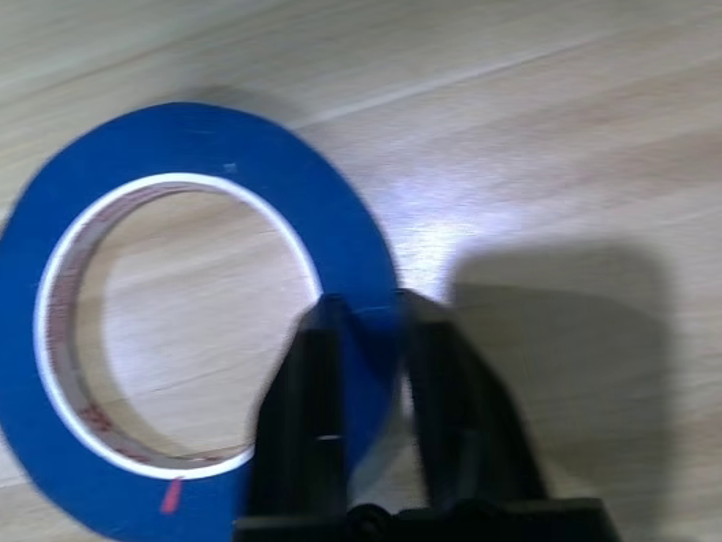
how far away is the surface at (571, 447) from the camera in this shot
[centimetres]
14.6 centimetres from the camera.
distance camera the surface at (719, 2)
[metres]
About 0.141 metres.
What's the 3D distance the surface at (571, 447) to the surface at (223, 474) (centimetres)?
The distance is about 9.4 centimetres.
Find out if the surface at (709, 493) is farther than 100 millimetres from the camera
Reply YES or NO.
YES
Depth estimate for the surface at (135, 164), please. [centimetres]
The camera is 14.2 centimetres from the surface at (135, 164).
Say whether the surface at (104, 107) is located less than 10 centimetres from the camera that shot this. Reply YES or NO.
NO
